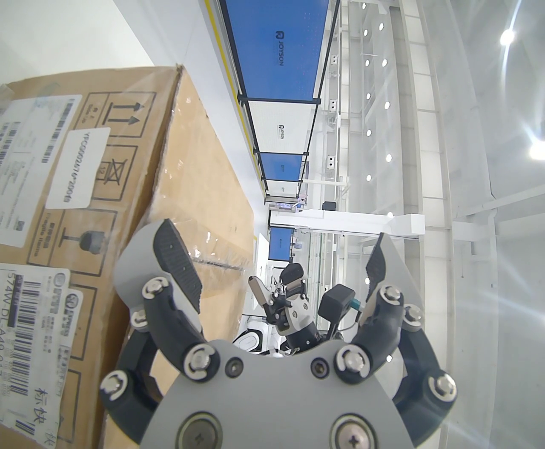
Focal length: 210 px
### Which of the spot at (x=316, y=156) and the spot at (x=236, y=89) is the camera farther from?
spot at (x=316, y=156)

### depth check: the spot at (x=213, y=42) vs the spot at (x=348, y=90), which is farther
spot at (x=348, y=90)

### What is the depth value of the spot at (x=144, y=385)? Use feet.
0.2

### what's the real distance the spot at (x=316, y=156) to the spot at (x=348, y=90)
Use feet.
8.0

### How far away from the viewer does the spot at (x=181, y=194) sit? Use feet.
0.4

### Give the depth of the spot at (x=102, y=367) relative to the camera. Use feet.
0.3

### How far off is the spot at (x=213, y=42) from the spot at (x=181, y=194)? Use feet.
8.2

